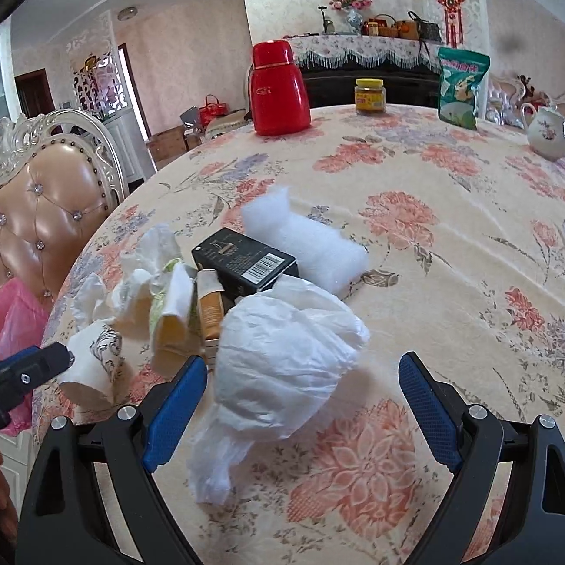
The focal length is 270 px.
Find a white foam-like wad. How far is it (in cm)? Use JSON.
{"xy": [307, 244], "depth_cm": 19.9}
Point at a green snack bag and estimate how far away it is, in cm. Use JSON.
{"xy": [461, 87], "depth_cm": 46.8}
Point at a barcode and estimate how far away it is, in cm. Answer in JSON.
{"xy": [263, 268], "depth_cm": 18.0}
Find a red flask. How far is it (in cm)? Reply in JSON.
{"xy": [279, 89], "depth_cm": 46.1}
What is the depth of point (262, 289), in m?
0.169
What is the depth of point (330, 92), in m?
1.788
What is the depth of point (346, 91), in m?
1.786
